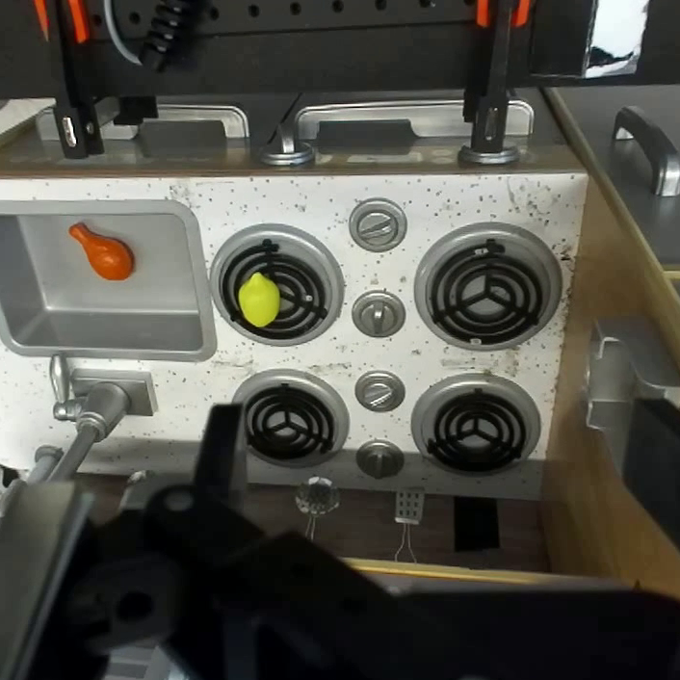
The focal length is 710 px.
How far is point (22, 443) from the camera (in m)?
0.864
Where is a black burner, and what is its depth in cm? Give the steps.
Position in the image: (485, 295)
Edge pixels: (432, 318), (534, 275)
Size in pixels = sqrt((534 - 432)^2 + (318 - 275)^2) = 111 px
Actual size ≈ 10.0 cm
Depth = focal length * actual size / size in pixels = 710 * 10.0 / 111 = 64.0 cm
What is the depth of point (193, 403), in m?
0.786
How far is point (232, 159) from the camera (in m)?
0.678
